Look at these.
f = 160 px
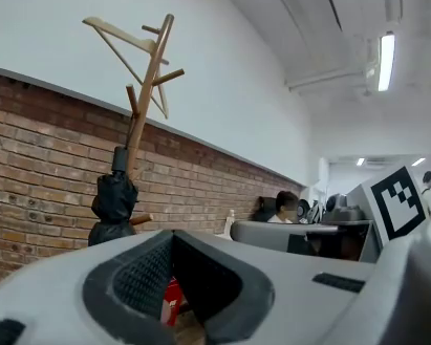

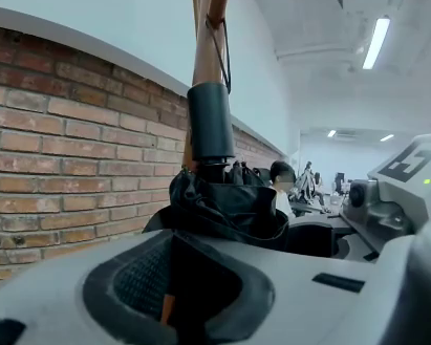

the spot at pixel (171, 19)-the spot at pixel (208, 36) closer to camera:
The spot at pixel (208, 36).
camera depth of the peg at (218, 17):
0.122 m.
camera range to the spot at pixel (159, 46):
0.395 m.
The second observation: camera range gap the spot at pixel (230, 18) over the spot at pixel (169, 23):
0.390 m.
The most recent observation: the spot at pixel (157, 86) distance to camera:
0.572 m.
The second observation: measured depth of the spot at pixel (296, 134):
4.037 m.
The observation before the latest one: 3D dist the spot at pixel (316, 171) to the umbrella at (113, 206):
4.650 m.
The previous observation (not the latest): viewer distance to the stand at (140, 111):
0.339 m.
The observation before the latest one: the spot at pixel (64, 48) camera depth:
0.328 m.
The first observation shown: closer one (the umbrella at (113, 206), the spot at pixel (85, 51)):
The umbrella at (113, 206).
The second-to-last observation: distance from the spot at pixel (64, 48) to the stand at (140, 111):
0.528 m.
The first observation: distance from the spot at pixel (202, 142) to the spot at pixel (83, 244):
0.903 m.
